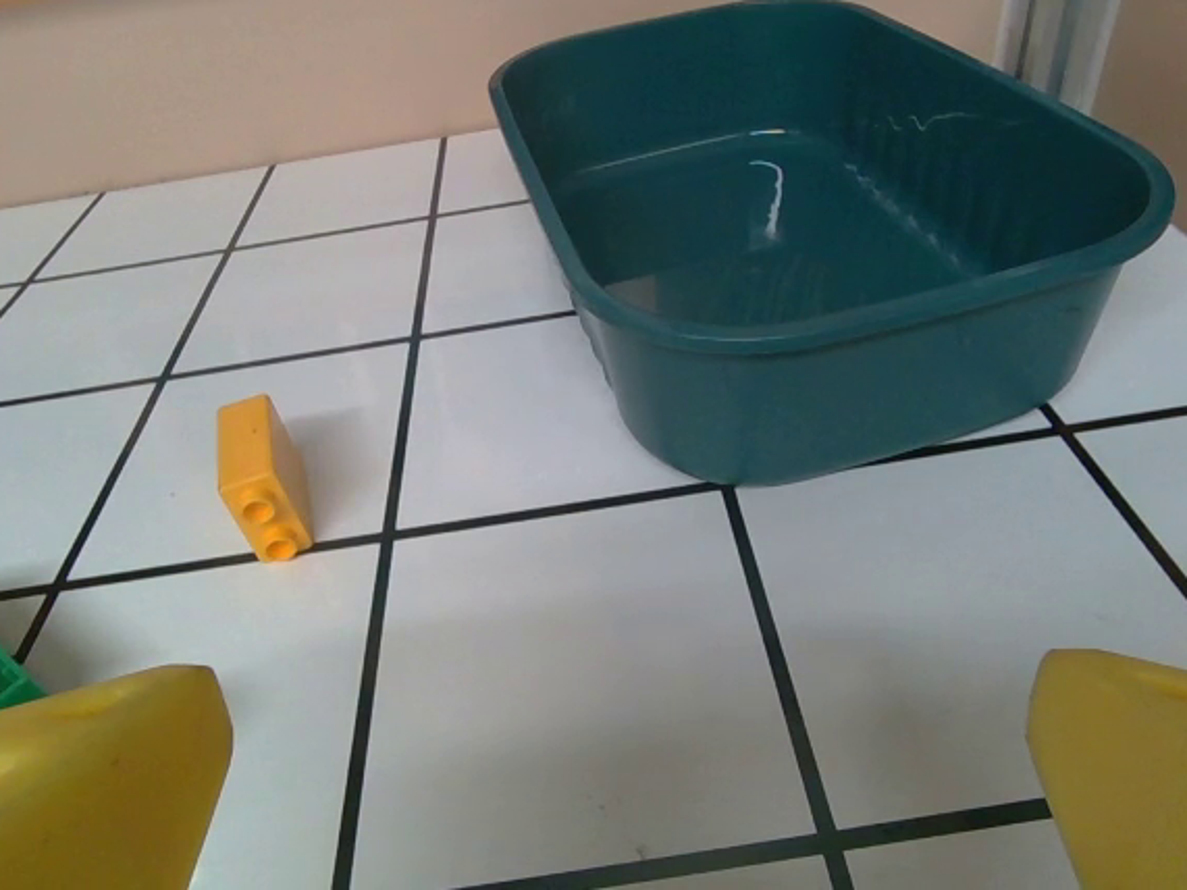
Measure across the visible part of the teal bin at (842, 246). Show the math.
Real size ≈ 16.3 cm
Edge pixels: (570, 288), (1131, 142)
Size in the image = √((1131 - 570)² + (288 - 142)²) = 580 px
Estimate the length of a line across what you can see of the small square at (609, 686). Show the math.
Real size ≈ 9.5 cm
Edge pixels: (372, 723), (765, 663)
Size in the image = √((765 - 372)² + (723 - 663)²) = 398 px
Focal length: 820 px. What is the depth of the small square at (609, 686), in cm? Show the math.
Depth = focal length × real size / size in the image = 820 × 9.5 / 398 = 19.6 cm
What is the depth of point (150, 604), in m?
0.231
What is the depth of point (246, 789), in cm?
18.6
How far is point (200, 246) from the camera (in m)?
0.399
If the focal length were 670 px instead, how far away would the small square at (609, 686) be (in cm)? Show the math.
Depth = focal length × real size / size in the image = 670 × 9.5 / 398 = 16.0 cm
